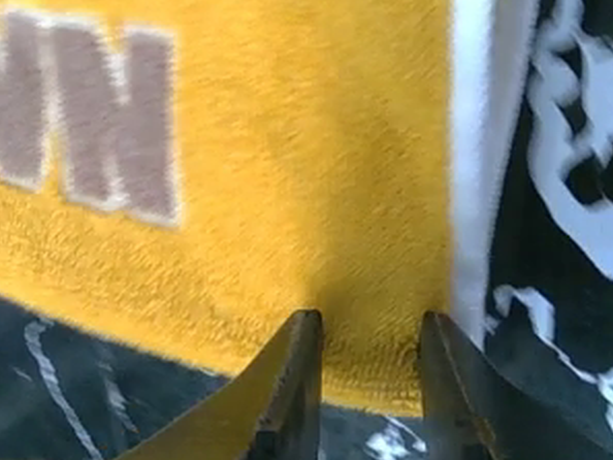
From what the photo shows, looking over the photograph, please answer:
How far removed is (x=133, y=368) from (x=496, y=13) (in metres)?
0.129

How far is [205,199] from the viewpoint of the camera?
0.156 metres

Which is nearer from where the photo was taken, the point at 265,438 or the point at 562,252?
the point at 265,438

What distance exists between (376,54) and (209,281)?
0.191 ft

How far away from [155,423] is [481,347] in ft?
0.309

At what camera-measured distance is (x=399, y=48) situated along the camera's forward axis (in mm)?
131

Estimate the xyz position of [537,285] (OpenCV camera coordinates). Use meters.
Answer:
(0.043, 0.010, 0.148)

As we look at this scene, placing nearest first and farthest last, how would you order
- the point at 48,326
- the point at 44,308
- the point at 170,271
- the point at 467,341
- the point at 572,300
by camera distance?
the point at 467,341, the point at 572,300, the point at 170,271, the point at 44,308, the point at 48,326

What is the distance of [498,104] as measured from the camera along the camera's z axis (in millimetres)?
132

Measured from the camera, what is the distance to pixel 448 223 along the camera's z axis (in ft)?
0.457

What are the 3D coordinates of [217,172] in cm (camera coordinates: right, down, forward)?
(-1.6, -1.1, 15.3)

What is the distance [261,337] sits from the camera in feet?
0.533

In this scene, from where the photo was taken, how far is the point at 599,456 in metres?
0.080

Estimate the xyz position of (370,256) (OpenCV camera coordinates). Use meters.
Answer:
(0.012, 0.005, 0.147)

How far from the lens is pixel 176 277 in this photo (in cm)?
16.6

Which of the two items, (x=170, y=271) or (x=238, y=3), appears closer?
(x=238, y=3)

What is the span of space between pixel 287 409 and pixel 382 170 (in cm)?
5.3

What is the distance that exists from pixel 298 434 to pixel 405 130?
5.3 centimetres

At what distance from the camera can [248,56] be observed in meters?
0.142

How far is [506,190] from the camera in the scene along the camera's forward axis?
14.4cm

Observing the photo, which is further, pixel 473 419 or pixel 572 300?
pixel 572 300

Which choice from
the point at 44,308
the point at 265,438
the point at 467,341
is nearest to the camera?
the point at 265,438
